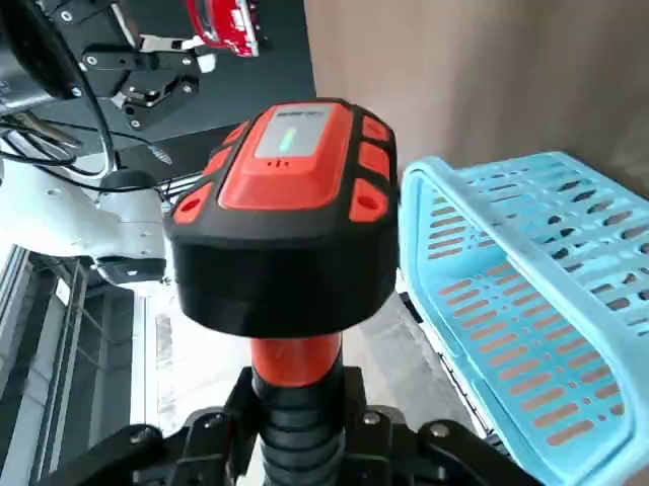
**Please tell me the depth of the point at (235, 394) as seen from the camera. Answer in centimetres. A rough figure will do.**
Its depth is about 13 centimetres.

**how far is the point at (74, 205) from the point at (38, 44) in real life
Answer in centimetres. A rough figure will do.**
It comes to 21 centimetres.

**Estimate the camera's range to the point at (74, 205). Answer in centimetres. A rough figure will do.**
Depth: 43 centimetres.

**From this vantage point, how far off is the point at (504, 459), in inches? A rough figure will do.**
It's 3 inches away.

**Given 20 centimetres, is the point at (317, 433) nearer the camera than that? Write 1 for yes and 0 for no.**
1

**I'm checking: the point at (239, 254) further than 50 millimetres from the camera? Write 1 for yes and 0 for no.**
1

